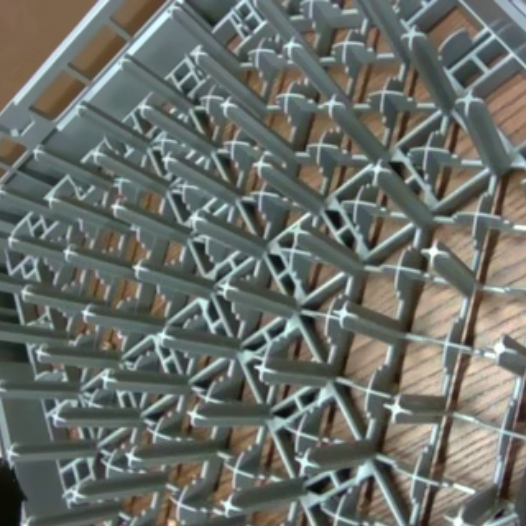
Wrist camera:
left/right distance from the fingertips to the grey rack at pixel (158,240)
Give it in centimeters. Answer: 9.4 to the left
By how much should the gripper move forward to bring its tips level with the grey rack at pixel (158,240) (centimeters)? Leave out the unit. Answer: 35.1
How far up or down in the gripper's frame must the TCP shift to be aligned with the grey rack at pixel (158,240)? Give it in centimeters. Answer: 7.4 down
